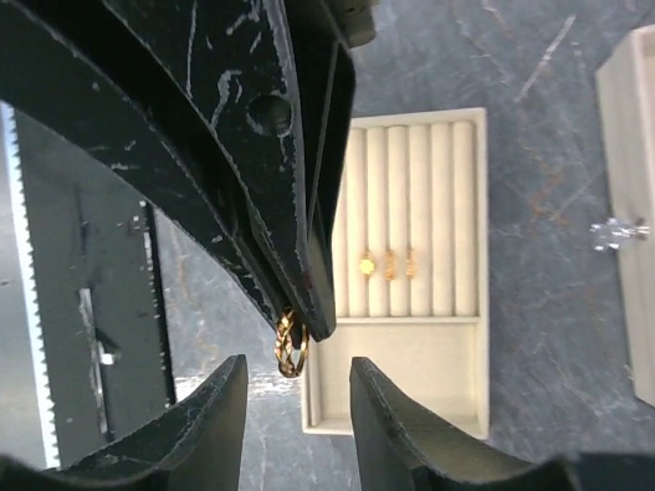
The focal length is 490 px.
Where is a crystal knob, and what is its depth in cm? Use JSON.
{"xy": [609, 235], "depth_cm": 29.8}
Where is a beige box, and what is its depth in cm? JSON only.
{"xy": [650, 86], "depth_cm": 29.1}
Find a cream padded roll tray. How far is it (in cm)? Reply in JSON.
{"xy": [410, 223], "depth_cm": 35.3}
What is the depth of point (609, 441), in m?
0.347
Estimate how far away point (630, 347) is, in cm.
33.6
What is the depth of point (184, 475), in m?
0.072
